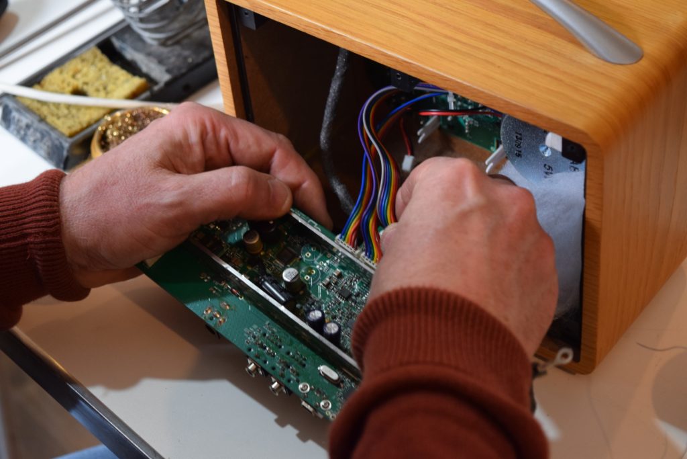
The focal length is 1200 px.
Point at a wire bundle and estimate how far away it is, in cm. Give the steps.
Pixel: (388, 167)
Edges: (352, 247), (421, 83)
Apparent size = √((421 − 352)² + (247 − 83)²) = 178 px
True size ≈ 10.8 cm
Depth = focal length × true size / apparent size = 1200 × 10.8 / 178 = 72.8 cm
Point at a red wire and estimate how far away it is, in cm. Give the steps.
Pixel: (456, 113)
Edges: (418, 113), (499, 113)
Apparent size = 499 − 418 = 81 px
True size ≈ 5.1 cm
Depth = focal length × true size / apparent size = 1200 × 5.1 / 81 = 75.6 cm
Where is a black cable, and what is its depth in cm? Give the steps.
Pixel: (329, 128)
Edges: (339, 48), (344, 212)
Apparent size = √((344 − 339)² + (212 − 48)²) = 164 px
True size ≈ 10.1 cm
Depth = focal length × true size / apparent size = 1200 × 10.1 / 164 = 73.9 cm
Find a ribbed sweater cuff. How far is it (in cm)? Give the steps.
Pixel: (440, 340)
Edges: (358, 318), (528, 363)
Apparent size = √((528 − 358)² + (363 − 318)²) = 176 px
True size ≈ 8.2 cm
Depth = focal length × true size / apparent size = 1200 × 8.2 / 176 = 55.9 cm
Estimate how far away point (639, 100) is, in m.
0.59
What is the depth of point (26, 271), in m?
0.69
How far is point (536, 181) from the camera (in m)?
0.68
